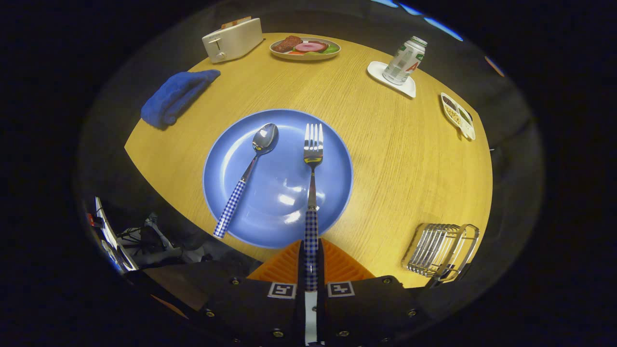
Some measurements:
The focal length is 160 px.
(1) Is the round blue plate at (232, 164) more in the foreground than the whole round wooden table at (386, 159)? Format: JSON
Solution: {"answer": true}
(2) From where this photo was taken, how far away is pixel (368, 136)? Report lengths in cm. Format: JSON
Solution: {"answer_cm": 24.8}
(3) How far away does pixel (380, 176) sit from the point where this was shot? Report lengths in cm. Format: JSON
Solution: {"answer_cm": 23.7}
